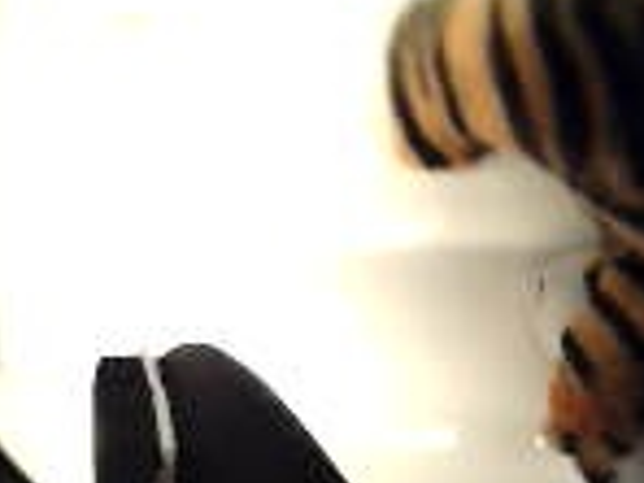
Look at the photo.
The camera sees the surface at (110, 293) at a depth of 16.7 cm.
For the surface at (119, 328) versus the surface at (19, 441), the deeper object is the surface at (19, 441).
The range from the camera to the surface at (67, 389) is 19.1 cm.
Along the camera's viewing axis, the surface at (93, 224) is 16.2 cm out.
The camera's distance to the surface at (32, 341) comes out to 19.1 cm.
